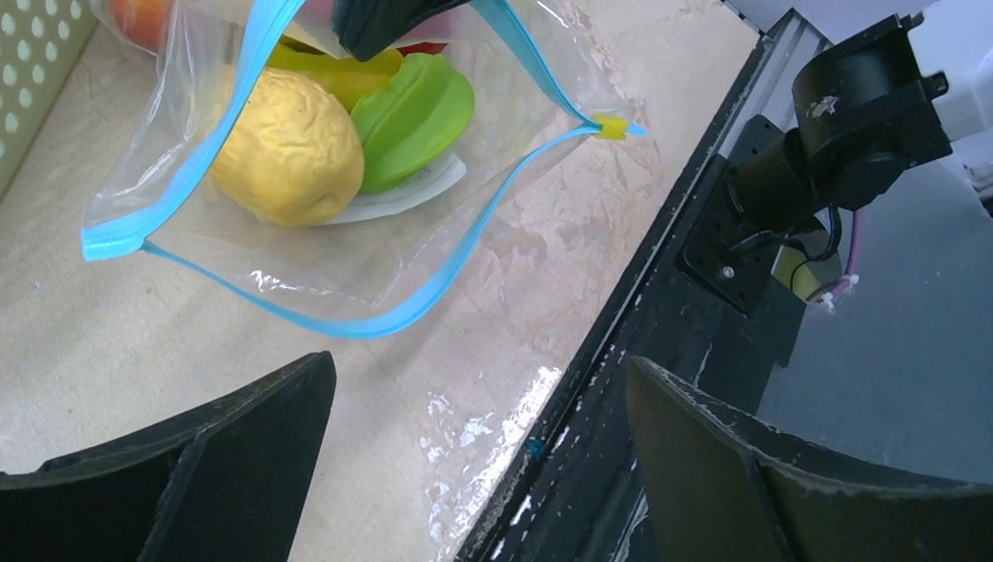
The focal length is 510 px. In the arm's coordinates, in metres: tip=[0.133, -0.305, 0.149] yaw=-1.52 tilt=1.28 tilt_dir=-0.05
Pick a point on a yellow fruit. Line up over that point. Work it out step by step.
Yellow fruit: at (287, 169)
Spot straight below the gripper: (405, 432)
Error right in the picture ≈ -0.072 m
Error up in the picture ≈ 0.097 m
Picture right, in the arm's axes = (cos(yaw), sin(yaw)) = (cos(-1.52), sin(-1.52)) = (0.051, -0.999)
Picture up, in the arm's axes = (-sin(yaw), cos(yaw)) = (0.999, 0.051)
Move = error right × picture right + error up × picture up = -0.072 × (0.051, -0.999) + 0.097 × (0.999, 0.051) = (0.093, 0.077) m
Goal = tip + move = (0.133, -0.305) + (0.093, 0.077) = (0.226, -0.228) m
Length of the move = √(0.093² + 0.077²) = 0.121 m
Lined up before the move (within 0.02 m)? 0.121 ≥ 0.02, so no
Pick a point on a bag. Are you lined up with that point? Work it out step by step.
Bag: at (349, 275)
Spot straight below the gripper: (405, 432)
Error right in the picture ≈ -0.040 m
Error up in the picture ≈ 0.084 m
Picture right, in the arm's axes = (cos(yaw), sin(yaw)) = (cos(-1.52), sin(-1.52)) = (0.051, -0.999)
Picture up, in the arm's axes = (-sin(yaw), cos(yaw)) = (0.999, 0.051)
Move = error right × picture right + error up × picture up = -0.040 × (0.051, -0.999) + 0.084 × (0.999, 0.051) = (0.082, 0.044) m
Goal = tip + move = (0.133, -0.305) + (0.082, 0.044) = (0.215, -0.261) m
Length of the move = √(0.082² + 0.044²) = 0.093 m
Lined up (within 0.02 m)? 0.093 ≥ 0.02, so no
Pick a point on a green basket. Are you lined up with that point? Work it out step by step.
Green basket: at (46, 26)
Spot straight below the gripper: (405, 432)
Error right in the picture ≈ -0.195 m
Error up in the picture ≈ 0.172 m
Picture right, in the arm's axes = (cos(yaw), sin(yaw)) = (cos(-1.52), sin(-1.52)) = (0.051, -0.999)
Picture up, in the arm's axes = (-sin(yaw), cos(yaw)) = (0.999, 0.051)
Move = error right × picture right + error up × picture up = -0.195 × (0.051, -0.999) + 0.172 × (0.999, 0.051) = (0.162, 0.204) m
Goal = tip + move = (0.133, -0.305) + (0.162, 0.204) = (0.295, -0.101) m
Length of the move = √(0.162² + 0.204²) = 0.260 m
Lined up (within 0.02 m)? 0.260 ≥ 0.02, so no
